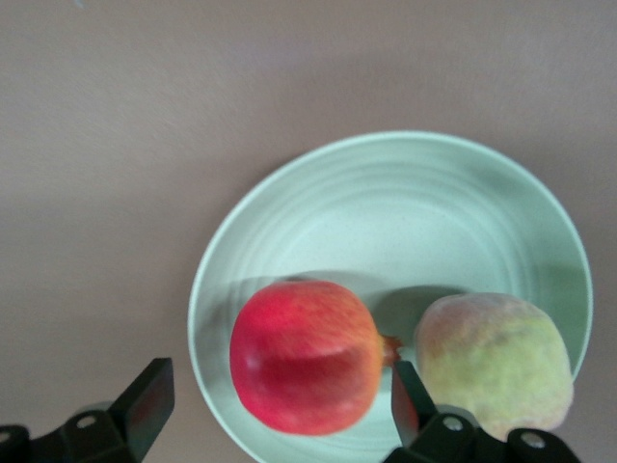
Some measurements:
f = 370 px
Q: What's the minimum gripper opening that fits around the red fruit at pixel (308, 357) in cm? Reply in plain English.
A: The breadth of the red fruit at pixel (308, 357) is about 7.6 cm.
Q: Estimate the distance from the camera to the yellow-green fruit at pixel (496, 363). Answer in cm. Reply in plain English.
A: In camera coordinates, the yellow-green fruit at pixel (496, 363) has a depth of 15.1 cm.
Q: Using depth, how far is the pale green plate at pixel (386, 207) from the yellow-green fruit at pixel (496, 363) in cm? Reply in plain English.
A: Taking depth into account, the pale green plate and the yellow-green fruit at pixel (496, 363) are 9.9 cm apart.
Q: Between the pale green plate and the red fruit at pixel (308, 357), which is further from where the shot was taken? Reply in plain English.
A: Seen from the camera, of the red fruit at pixel (308, 357) and the pale green plate the further one is the pale green plate.
